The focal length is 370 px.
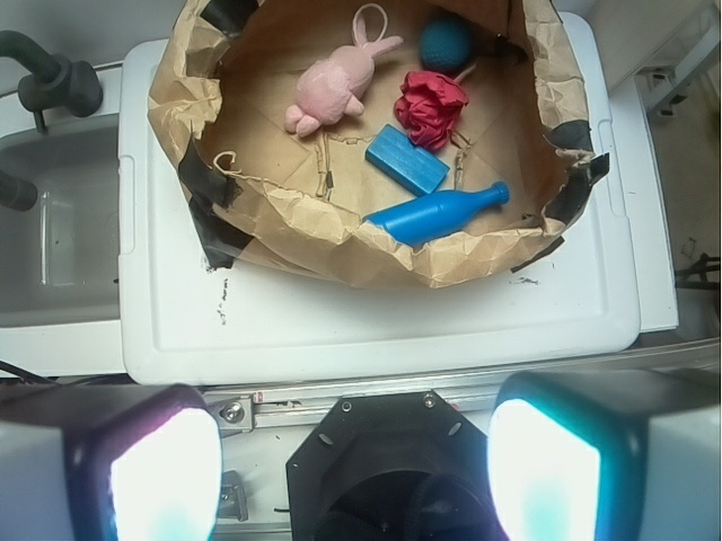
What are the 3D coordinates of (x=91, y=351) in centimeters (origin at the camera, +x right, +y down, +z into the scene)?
(-22.0, 6.6, 31.4)

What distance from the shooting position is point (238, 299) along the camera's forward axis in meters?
0.299

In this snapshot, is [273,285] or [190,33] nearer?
[190,33]

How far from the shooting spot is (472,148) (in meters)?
0.295

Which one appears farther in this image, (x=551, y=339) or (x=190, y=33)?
(x=551, y=339)

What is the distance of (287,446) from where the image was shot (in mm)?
294

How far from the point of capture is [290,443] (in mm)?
294

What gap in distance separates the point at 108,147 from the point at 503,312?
37.7 cm

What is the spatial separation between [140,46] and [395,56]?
0.756ft

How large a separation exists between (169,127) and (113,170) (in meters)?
0.173

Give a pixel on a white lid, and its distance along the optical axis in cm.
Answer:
(372,321), 29.6 cm

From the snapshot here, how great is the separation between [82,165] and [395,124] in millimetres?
288

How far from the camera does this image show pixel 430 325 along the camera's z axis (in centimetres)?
29.5

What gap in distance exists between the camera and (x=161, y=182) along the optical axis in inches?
12.09

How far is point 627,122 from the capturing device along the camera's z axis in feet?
1.008

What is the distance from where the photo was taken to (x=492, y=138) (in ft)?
0.963

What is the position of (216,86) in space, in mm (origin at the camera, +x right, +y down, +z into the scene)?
(-76, -114, 217)
